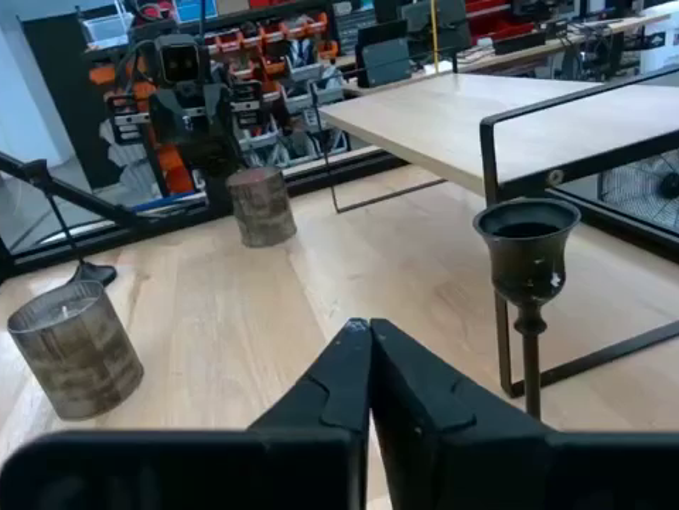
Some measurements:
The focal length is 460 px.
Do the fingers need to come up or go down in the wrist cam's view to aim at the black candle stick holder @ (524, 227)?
up
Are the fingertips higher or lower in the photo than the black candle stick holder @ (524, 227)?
lower
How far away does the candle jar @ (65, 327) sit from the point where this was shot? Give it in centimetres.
33.8
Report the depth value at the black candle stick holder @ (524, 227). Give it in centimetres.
14.3
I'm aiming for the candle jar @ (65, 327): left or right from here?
left
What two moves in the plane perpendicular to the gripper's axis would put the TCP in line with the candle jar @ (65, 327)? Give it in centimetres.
left: 20.3 and down: 11.3
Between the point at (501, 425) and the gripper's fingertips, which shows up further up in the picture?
the gripper's fingertips
